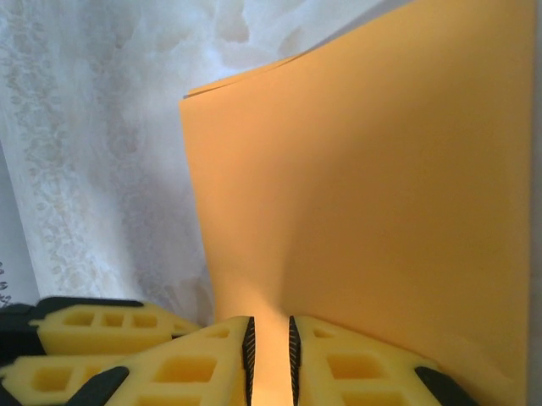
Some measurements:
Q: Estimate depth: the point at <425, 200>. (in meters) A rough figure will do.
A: It's 0.06 m away.
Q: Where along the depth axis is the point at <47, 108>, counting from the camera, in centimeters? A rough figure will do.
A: Depth: 26 cm.
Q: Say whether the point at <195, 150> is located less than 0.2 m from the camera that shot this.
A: yes
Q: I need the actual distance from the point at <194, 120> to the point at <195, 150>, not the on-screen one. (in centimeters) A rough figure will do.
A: About 1 cm apart.
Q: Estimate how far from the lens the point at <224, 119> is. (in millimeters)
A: 101 mm, roughly.
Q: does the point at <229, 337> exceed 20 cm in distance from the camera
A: no
